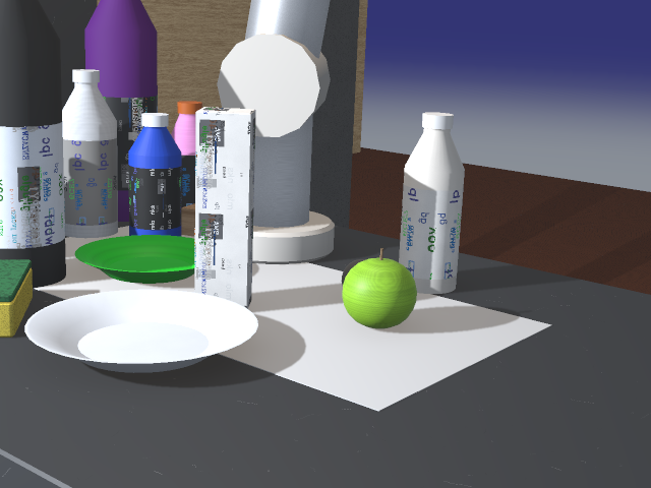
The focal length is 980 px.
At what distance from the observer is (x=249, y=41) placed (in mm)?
1007

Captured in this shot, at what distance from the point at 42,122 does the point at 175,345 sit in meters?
0.269

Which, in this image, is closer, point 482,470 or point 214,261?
point 482,470

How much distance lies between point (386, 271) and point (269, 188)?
0.872 ft

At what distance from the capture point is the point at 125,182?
1212 millimetres

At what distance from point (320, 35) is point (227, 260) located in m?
0.306

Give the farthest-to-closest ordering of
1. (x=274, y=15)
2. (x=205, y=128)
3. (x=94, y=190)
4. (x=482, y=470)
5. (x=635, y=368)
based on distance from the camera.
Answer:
(x=94, y=190)
(x=274, y=15)
(x=205, y=128)
(x=635, y=368)
(x=482, y=470)

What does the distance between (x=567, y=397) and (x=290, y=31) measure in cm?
49.5

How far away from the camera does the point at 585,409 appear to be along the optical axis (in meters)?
0.706

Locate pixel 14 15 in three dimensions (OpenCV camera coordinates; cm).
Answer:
(-28.0, -20.6, 88.0)

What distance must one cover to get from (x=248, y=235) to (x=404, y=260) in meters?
0.181

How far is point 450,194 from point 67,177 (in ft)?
1.481

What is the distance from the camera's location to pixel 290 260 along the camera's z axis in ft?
3.454

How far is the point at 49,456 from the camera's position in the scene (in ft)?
1.968

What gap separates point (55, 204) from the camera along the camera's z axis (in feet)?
3.073

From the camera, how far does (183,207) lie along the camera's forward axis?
3.807ft

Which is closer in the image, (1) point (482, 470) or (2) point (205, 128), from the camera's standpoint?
(1) point (482, 470)

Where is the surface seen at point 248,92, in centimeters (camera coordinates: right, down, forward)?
(-8.0, -15.9, 101.9)

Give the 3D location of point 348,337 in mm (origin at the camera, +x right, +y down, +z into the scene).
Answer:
(20, 80, 835)

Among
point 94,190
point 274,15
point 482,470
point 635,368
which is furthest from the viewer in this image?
point 94,190

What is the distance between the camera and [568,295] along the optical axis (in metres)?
0.987

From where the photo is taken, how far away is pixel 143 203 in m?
1.114

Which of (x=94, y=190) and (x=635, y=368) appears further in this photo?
(x=94, y=190)
